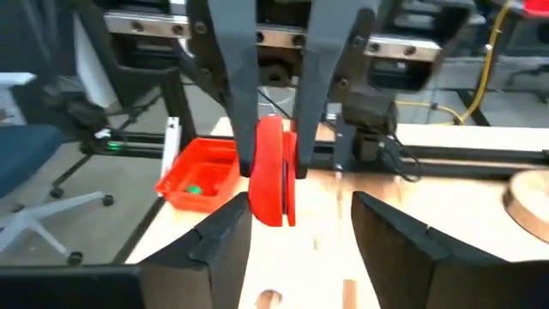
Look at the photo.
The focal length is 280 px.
how far away is the surface at column 336, row 81 from the camera in this shot
(in centimeters)
15 centimetres

how far away is the surface at column 457, row 234 from the camera in this shot
(in centimeters)
41 centimetres

how far away is the surface at column 75, row 61 from the camera in this shot
(in centimeters)
60 centimetres

how far away is the surface at column 492, row 170 from the camera in this shot
(in centimeters)
50 centimetres

how far away is the surface at column 370, row 257 from the camera in this shot
(in centimeters)
9 centimetres

how far away is the surface at column 319, row 245 from the camera in this shot
(in centimeters)
42 centimetres

depth from camera for the surface at column 256, row 289
(in centimeters)
37 centimetres

